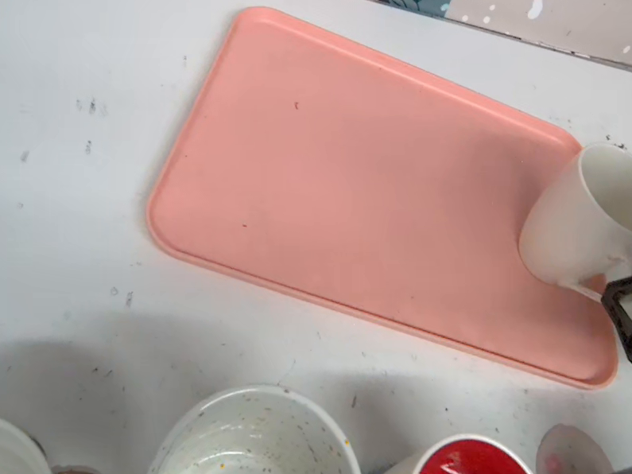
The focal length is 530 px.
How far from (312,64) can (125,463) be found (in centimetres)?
34.6

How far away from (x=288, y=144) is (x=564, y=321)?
27.0 cm

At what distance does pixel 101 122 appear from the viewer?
16.34 inches

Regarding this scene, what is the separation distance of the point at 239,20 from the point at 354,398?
0.333 metres

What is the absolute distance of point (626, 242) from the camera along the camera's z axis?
372 millimetres

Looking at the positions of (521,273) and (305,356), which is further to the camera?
(521,273)

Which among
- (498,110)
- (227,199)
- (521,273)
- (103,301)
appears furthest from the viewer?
(498,110)

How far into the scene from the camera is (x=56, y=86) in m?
0.420

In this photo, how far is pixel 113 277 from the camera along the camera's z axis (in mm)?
361

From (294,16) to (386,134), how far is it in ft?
0.520

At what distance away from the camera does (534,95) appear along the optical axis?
0.587m

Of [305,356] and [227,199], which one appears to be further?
[227,199]

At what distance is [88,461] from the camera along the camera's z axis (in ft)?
1.017

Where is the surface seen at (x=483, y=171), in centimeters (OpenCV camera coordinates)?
(16.3, -6.0, 50.0)

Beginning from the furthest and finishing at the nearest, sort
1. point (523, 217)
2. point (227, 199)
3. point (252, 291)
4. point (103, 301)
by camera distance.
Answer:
1. point (523, 217)
2. point (227, 199)
3. point (252, 291)
4. point (103, 301)

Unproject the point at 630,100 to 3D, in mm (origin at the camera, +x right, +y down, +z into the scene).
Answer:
(402, -163, 643)

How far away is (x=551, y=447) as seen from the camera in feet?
1.260

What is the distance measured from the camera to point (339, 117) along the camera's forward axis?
481 mm

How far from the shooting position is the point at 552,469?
376 millimetres

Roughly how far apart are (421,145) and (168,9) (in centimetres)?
26.1

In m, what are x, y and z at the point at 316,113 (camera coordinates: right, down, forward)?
(0.003, -0.105, 0.475)

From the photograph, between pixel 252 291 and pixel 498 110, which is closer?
pixel 252 291

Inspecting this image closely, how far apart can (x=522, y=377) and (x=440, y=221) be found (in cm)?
13.3
